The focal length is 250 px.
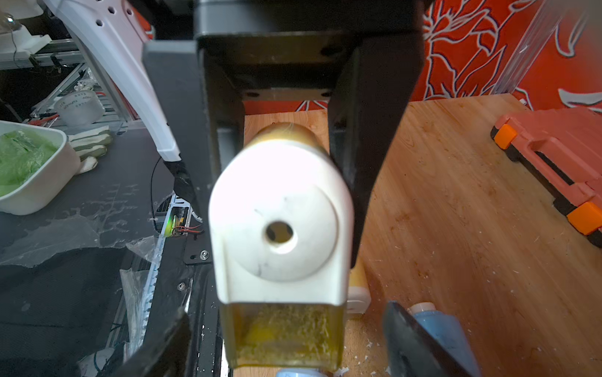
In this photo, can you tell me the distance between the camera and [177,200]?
455mm

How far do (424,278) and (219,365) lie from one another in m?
0.299

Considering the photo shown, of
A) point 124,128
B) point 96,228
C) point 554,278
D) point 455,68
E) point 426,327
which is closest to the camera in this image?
point 426,327

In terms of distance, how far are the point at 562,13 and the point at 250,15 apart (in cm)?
87.0

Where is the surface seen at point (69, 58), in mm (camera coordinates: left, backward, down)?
(795, -781, -415)

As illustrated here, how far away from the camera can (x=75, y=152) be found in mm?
473

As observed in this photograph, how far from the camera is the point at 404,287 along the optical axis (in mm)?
372

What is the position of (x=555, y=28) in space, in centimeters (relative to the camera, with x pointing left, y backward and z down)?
(-60.2, -61.2, -35.6)

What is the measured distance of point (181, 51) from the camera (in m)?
0.072

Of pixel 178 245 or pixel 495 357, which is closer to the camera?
pixel 495 357

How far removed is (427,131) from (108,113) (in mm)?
811

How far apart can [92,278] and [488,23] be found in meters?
0.948

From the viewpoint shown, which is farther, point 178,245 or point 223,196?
point 178,245

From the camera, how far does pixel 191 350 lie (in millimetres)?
314

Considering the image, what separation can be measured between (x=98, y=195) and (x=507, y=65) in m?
1.039

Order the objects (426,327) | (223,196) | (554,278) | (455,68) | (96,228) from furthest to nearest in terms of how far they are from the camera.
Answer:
(455,68) > (96,228) > (554,278) > (426,327) > (223,196)

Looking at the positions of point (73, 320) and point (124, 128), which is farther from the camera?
point (124, 128)

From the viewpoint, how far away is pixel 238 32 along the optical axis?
69 mm

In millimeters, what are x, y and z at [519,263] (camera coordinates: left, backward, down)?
(-325, -399, 104)

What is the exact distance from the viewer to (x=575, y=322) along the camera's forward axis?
35.2cm

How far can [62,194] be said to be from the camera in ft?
1.489

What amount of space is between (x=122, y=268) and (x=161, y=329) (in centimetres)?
11.8

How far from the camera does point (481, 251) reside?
41.0 cm
